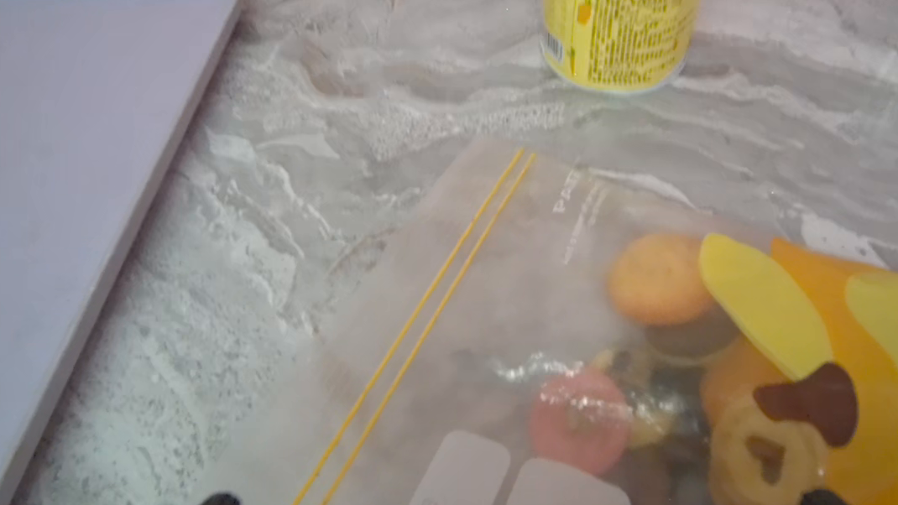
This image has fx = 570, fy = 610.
Q1. In terms of width, is the orange cookie at (659, 292) larger than 0.02 m?
A1. Yes

Q2. In this wrist photo, which way must the orange cookie at (659, 292) be shifted sideways to sit at the horizontal centre?
A2. Left

